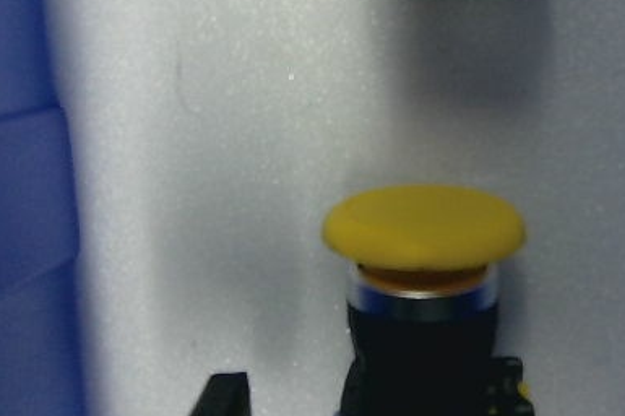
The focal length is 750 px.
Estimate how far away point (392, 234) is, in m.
0.15
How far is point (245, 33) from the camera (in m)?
0.17
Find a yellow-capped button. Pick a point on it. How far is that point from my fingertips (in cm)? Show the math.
Where the fingertips would meet: pixel (473, 391), depth ≈ 16.0 cm
Yellow-capped button: pixel (395, 228), depth ≈ 14.9 cm
Forward = object depth - fingertip depth = 14.9 - 16.0 = -1.1 cm
Right of the fingertips ≈ -1.6 cm
Down from the fingertips ≈ -3.6 cm
Distance = √(forward² + right² + down²) = √((-1.1)² + (-1.6)² + (-3.6)²) = 4.1 cm
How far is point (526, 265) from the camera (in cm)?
17.7
